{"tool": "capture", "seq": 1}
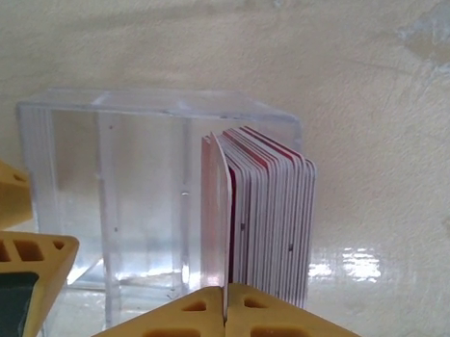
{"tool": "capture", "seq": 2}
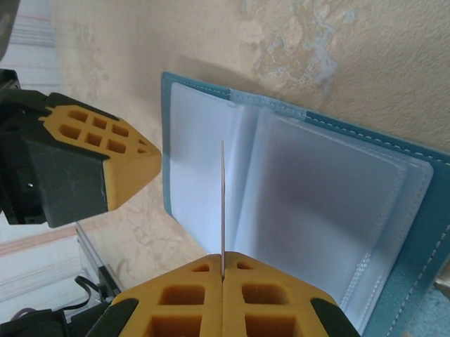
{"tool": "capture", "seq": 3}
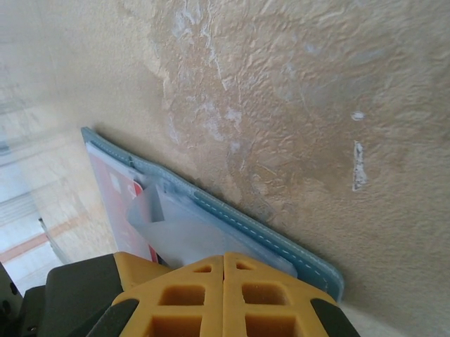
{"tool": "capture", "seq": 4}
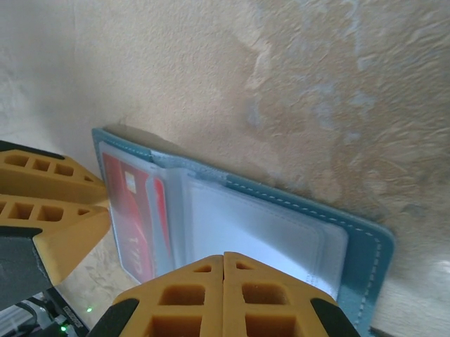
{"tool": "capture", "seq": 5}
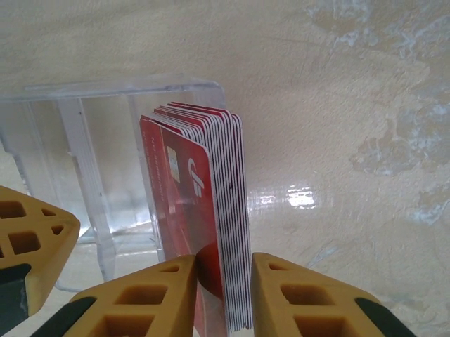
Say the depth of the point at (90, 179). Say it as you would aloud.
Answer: Eighteen centimetres.
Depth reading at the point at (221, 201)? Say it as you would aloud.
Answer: Eight centimetres.
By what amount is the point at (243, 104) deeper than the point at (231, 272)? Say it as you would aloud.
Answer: Seven centimetres.
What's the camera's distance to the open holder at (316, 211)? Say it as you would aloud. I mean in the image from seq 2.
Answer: Eleven centimetres.
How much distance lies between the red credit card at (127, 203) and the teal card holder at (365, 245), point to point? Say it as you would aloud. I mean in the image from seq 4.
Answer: Thirteen centimetres.
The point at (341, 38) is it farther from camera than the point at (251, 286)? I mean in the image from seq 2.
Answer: Yes.
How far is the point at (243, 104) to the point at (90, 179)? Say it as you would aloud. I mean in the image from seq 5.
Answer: Eleven centimetres.
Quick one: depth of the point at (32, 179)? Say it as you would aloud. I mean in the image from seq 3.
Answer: Forty-three centimetres.
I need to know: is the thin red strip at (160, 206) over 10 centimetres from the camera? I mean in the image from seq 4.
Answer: Yes.
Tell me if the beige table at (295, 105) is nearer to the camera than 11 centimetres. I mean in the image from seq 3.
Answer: Yes.
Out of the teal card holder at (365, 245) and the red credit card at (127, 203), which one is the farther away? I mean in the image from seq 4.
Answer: The red credit card.
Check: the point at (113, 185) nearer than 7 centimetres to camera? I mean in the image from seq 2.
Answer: No.
